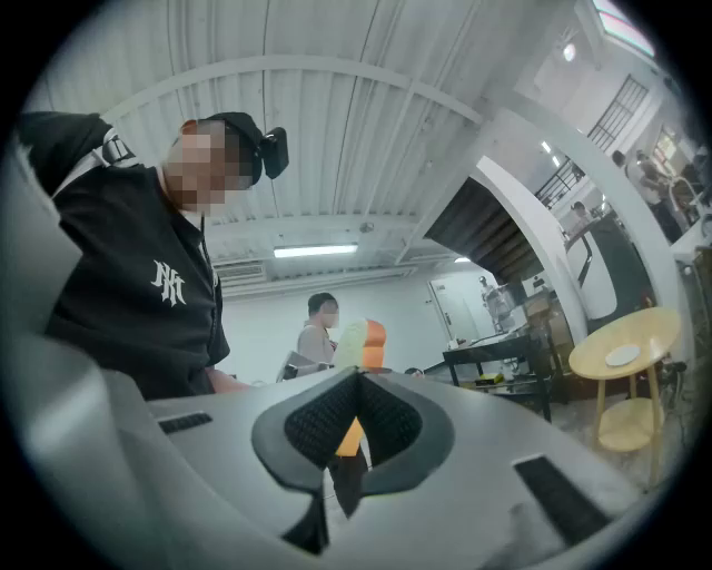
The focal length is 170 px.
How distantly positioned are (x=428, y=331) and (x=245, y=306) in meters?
3.885

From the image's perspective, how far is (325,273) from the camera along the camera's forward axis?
3.505 metres

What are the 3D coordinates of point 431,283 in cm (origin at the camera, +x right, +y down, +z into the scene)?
(189.0, -2.5, 402.9)

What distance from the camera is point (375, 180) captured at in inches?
66.53

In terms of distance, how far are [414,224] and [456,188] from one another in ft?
2.666

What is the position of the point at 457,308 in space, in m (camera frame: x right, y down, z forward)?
(2.578, 0.625, 3.861)

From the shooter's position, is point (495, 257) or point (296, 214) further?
point (495, 257)

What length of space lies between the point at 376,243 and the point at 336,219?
1.040 m

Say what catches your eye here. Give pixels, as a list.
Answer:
- small white plate [624, 354]
- bread [362, 337]
- round yellow side table [641, 335]

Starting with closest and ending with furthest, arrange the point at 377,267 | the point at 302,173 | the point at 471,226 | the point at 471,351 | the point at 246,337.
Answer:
the point at 471,351
the point at 302,173
the point at 471,226
the point at 246,337
the point at 377,267

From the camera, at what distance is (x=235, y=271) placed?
243.8 centimetres

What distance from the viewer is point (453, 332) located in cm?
357.4

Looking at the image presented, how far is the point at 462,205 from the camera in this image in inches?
85.43

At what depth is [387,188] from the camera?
6.371ft

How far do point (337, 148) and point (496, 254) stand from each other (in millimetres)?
3106

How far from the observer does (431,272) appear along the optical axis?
4.188 meters

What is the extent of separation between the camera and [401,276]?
12.953 ft

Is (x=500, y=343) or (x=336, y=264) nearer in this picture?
(x=500, y=343)
